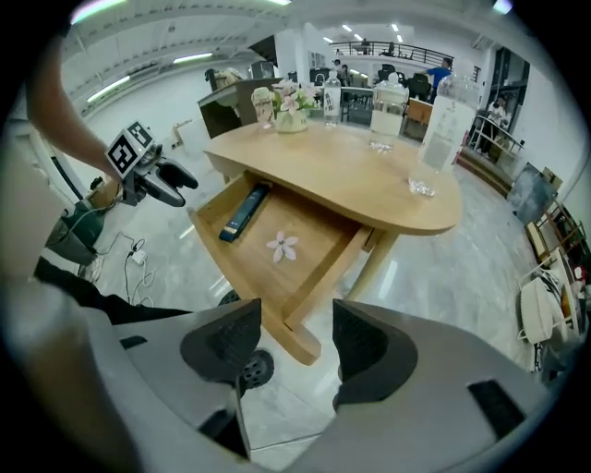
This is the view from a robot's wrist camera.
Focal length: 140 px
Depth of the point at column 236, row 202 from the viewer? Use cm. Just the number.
37.4
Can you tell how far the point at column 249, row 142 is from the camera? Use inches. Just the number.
16.3
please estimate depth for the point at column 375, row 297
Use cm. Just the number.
49.1
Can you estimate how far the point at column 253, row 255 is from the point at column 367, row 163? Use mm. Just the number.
305
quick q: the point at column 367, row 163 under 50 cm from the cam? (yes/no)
yes
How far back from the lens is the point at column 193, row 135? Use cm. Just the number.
170.9
